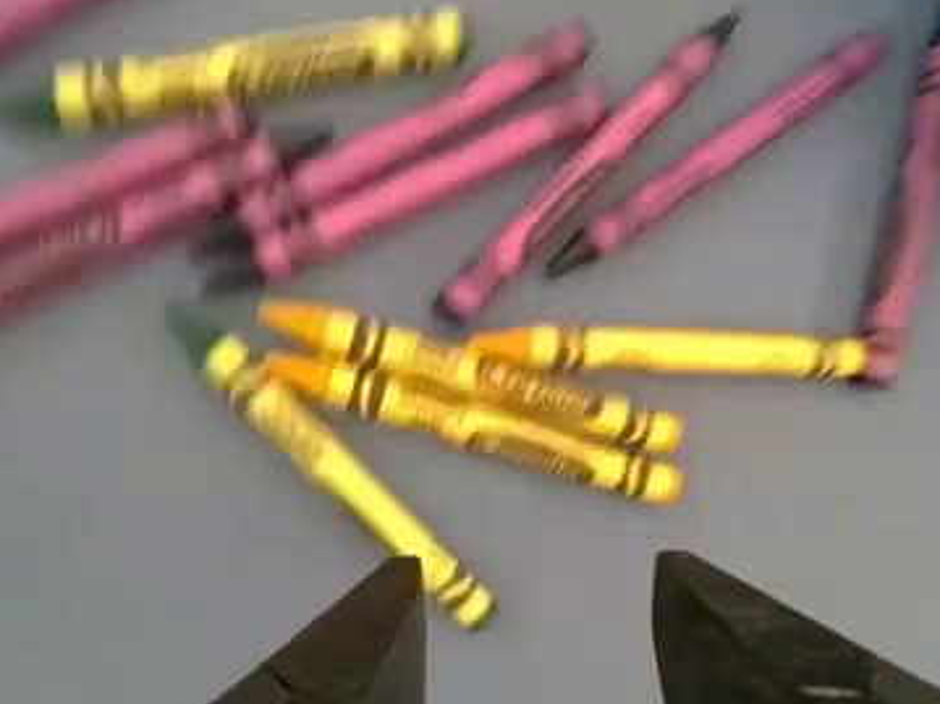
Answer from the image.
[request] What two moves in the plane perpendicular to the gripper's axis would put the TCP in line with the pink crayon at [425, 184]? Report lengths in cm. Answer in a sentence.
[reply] In the end effector's frame, pointing the fingers straight at the pink crayon at [425, 184] calls for a shift of 1.6 centimetres left and 4.7 centimetres up.
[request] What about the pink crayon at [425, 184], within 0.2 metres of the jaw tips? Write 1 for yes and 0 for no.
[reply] 1
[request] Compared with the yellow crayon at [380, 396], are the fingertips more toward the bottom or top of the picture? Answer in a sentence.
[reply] The fingertips are closer to the bottom edge than the yellow crayon at [380, 396].
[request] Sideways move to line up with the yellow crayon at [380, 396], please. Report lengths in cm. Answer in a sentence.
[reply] The lateral move that lines the hand up with the yellow crayon at [380, 396] is 2.5 centimetres left.
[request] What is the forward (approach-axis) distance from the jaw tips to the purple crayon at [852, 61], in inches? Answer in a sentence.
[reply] In the pointing direction, the distance still to close between the jaws and the purple crayon at [852, 61] is 4.4 inches.
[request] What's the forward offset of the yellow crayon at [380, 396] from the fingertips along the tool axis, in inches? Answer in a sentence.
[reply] Along the tool axis, the yellow crayon at [380, 396] sits beyond the tool tip by 2.9 inches.
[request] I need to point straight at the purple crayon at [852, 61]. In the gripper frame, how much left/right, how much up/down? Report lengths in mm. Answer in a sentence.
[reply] The alignment correction needed for the purple crayon at [852, 61] in the tool frame is 78 millimetres right and 72 millimetres up.
